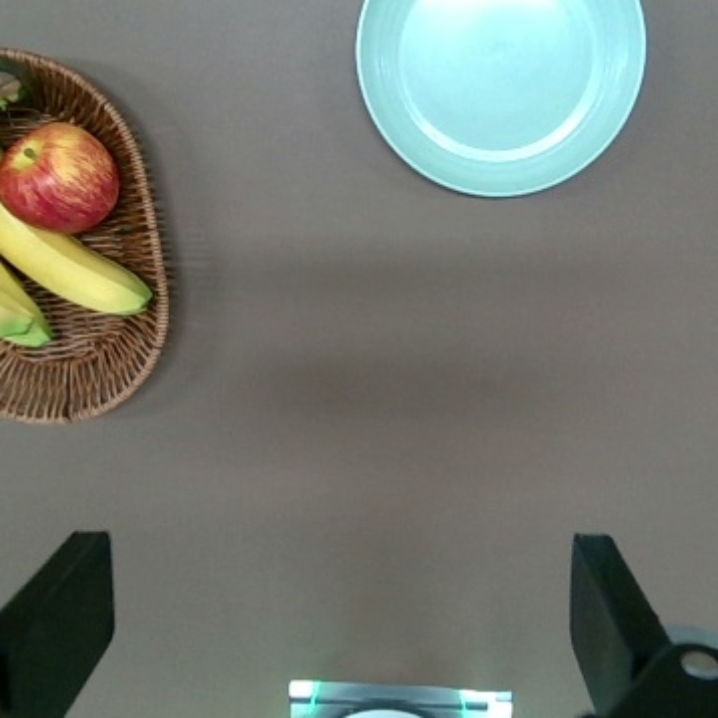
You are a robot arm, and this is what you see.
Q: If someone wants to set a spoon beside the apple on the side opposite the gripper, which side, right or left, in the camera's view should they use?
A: Left.
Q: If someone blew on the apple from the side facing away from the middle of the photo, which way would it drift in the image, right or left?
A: Right.
